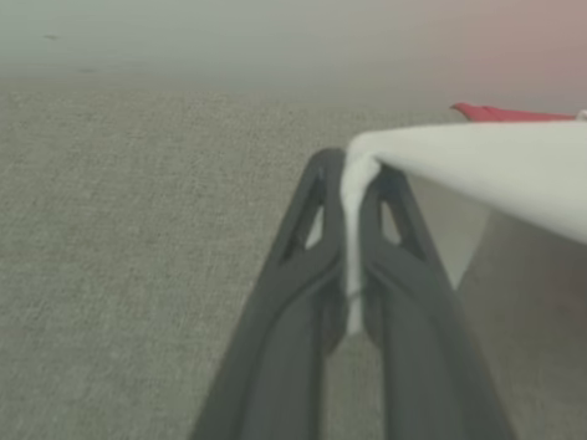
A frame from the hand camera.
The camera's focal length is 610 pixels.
I need to know which is nearer the camera, the spot at [245, 85] or the spot at [32, 341]. The spot at [32, 341] is nearer the lens.
Can you tell how far the spot at [527, 282] is from the camera, in mm? Estimated at 231 mm.
Give the depth of the spot at [435, 55] relative to the camera. I need it in mm. It's about 444 mm away.
From the camera, how far is the spot at [157, 421], in mm? Its depth is about 195 mm.
How far off is the spot at [281, 188] from whoever took this picture, in mm? Maybe 272 mm.
Range to the spot at [8, 36], in mm? Roughly 491 mm.
